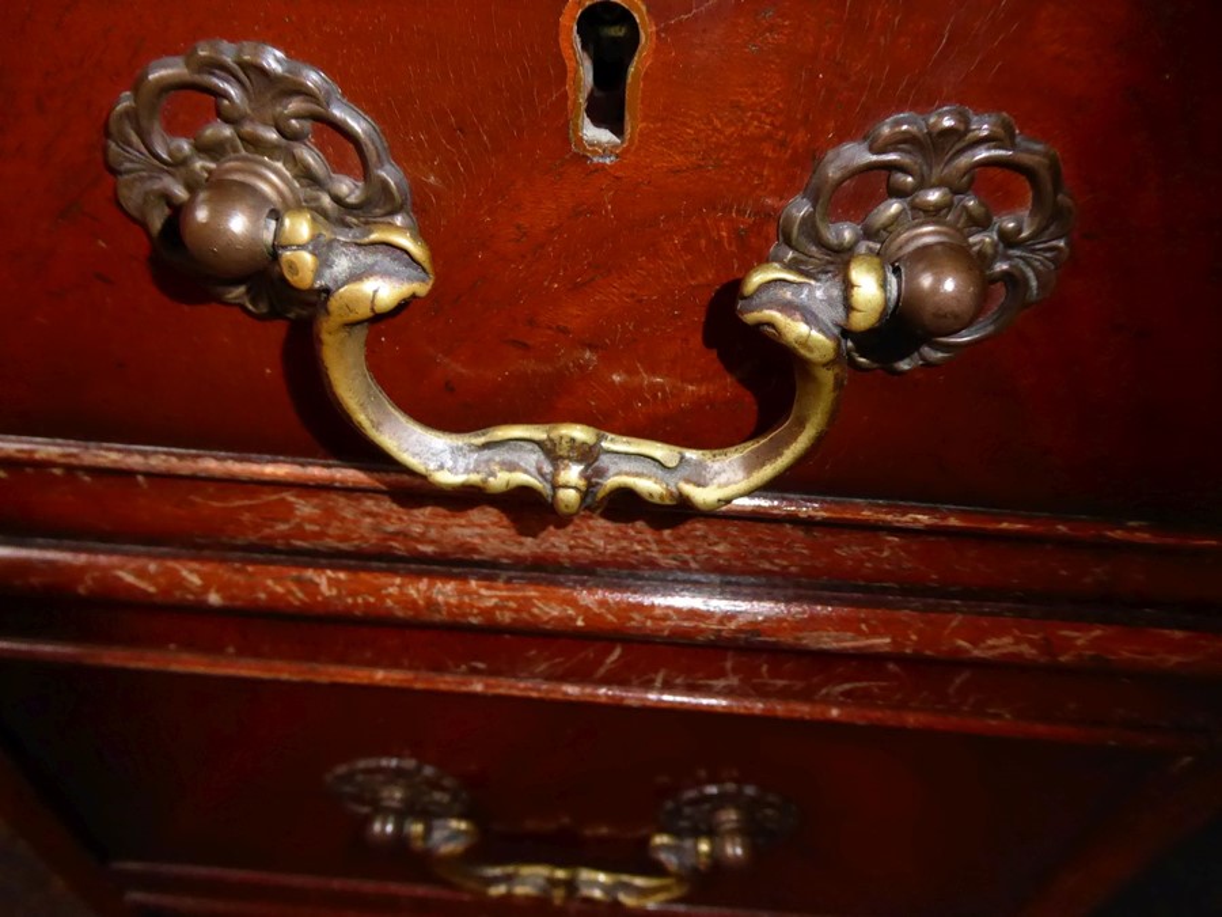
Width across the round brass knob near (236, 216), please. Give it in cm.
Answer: Measured across, the round brass knob near (236, 216) comes to 1.2 centimetres.
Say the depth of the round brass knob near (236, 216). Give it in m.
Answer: The depth of the round brass knob near (236, 216) is 0.165 metres.
